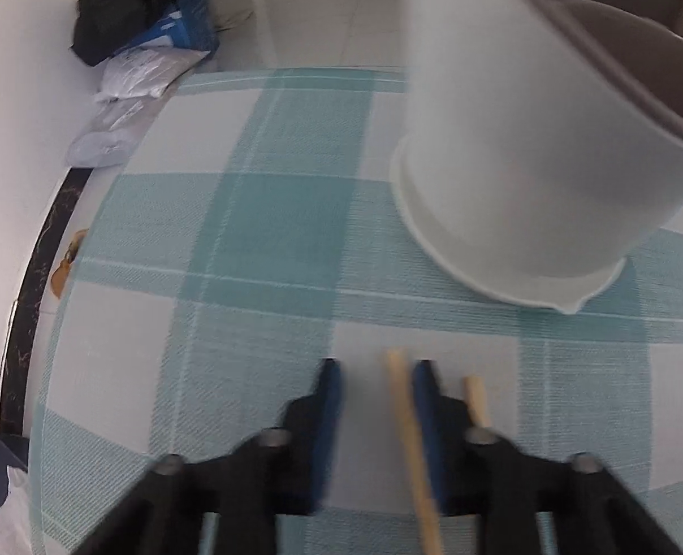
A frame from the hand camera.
> is the spot at pixel <163, 360> further away than 33 centimetres from cam
A) Yes
B) No
B
> how about the spot at pixel <138, 266>, is it farther than 33 centimetres from the camera
A) No
B) Yes
A
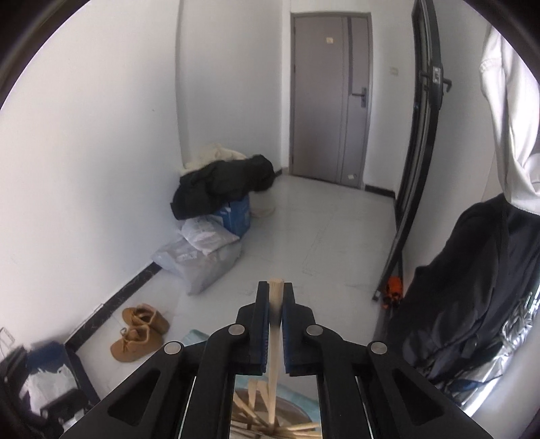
> is the spot at pixel <213, 104> further away than 300 centimetres from cam
A) Yes
B) No
B
> how about the spot at pixel <301, 348>, is it farther than 3 centimetres from the camera
A) Yes
B) No
A
